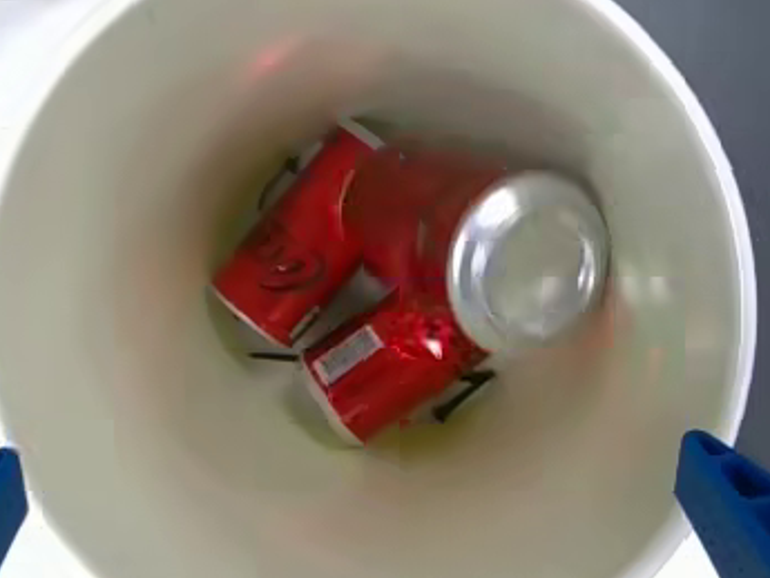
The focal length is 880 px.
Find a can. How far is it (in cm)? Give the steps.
Location: (302, 253)
Endpoints: (276, 201), (356, 266)
Size in pixels = sqrt((356 - 276)^2 + (266 - 201)^2) = 103 px
Physical size: about 5.0 cm
Distance from the camera = focal length * physical size / size in pixels = 880 * 5.0 / 103 = 42.7 cm
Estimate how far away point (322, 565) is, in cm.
28.9
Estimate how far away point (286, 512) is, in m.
0.321
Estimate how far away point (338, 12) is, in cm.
28.0
